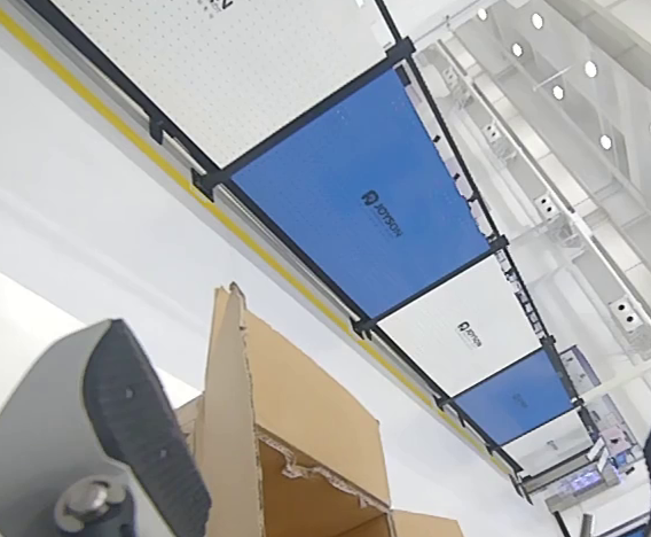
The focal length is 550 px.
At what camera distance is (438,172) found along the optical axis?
2876 millimetres

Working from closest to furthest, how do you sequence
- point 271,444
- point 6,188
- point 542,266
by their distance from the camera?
point 271,444
point 6,188
point 542,266

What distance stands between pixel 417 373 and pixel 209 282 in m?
2.21

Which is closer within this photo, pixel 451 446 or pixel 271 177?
pixel 271 177

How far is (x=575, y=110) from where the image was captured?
9687 mm

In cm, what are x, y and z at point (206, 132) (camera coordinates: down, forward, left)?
(-59.0, 256.8, 51.0)

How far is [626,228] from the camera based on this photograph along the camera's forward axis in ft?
28.64

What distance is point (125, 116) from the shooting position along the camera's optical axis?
2.45 m

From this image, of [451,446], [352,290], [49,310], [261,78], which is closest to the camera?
[49,310]

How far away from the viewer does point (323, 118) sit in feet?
8.55

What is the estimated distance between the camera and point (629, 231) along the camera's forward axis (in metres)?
8.69

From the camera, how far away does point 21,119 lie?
1.82 meters

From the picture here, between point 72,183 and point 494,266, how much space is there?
242.3 centimetres

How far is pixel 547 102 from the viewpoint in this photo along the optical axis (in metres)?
10.00

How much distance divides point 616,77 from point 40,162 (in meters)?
9.56

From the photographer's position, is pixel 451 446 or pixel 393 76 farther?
pixel 451 446

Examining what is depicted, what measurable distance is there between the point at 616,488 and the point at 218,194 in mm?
6063

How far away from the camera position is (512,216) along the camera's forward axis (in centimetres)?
881.0

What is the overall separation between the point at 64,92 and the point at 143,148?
36.4 centimetres

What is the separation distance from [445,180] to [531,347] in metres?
1.79

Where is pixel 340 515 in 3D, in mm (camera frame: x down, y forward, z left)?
(276, 589, -15)

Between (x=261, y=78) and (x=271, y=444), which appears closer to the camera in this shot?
(x=271, y=444)

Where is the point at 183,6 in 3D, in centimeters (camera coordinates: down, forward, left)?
(-97.1, 223.2, 52.1)
